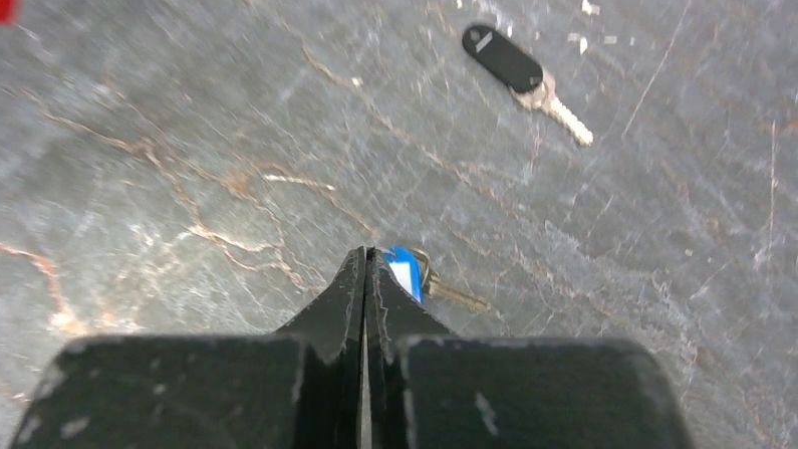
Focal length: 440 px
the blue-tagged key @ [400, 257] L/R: right
